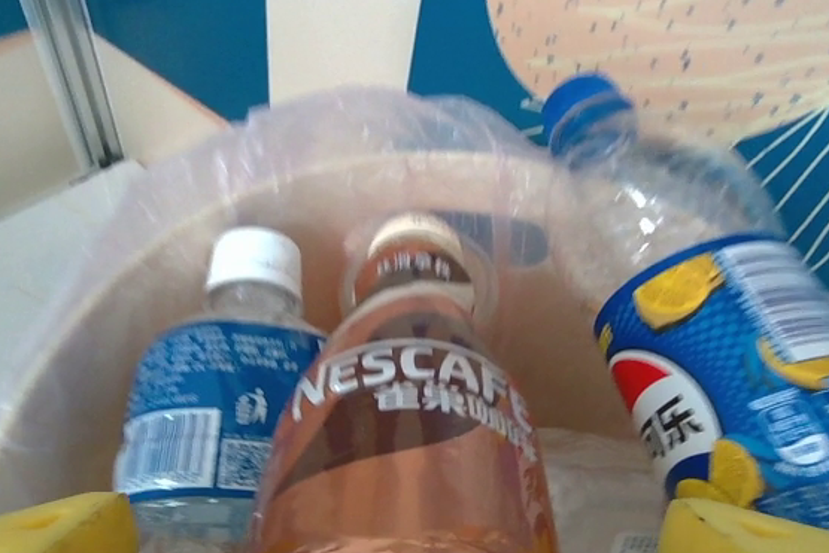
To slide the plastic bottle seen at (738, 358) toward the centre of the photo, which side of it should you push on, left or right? Right.
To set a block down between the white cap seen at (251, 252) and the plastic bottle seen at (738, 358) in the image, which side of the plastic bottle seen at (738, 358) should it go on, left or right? Left.
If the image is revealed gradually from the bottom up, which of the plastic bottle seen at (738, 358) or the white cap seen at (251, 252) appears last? The white cap.
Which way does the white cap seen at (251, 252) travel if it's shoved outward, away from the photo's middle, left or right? Left.
